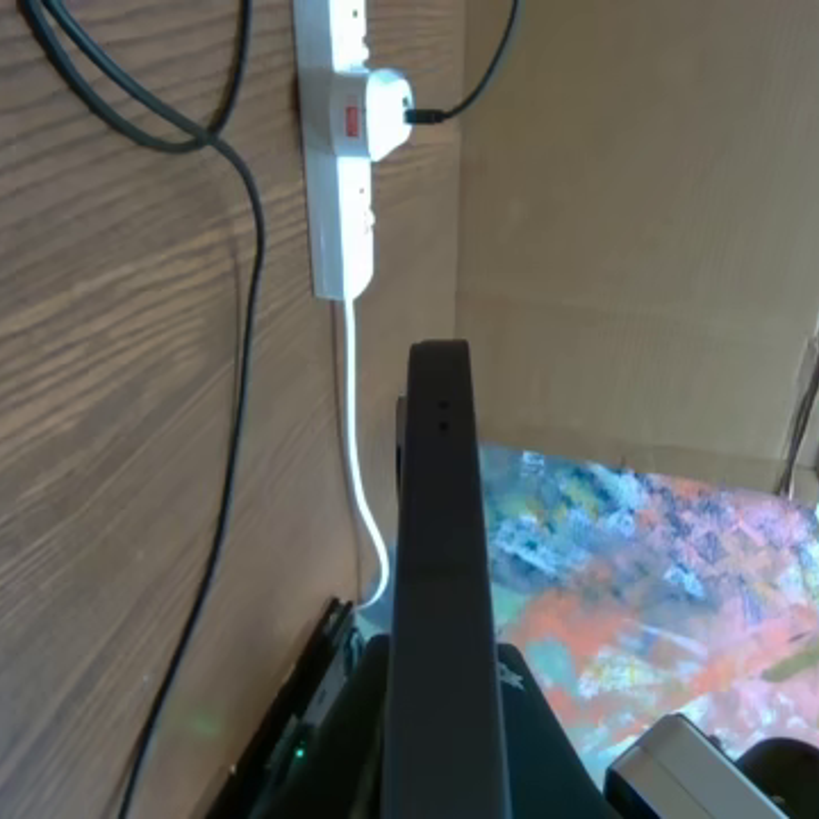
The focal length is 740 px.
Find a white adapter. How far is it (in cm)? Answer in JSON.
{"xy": [353, 98], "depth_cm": 43.0}
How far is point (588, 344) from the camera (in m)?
0.898
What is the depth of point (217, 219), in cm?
38.6
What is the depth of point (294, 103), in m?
0.446
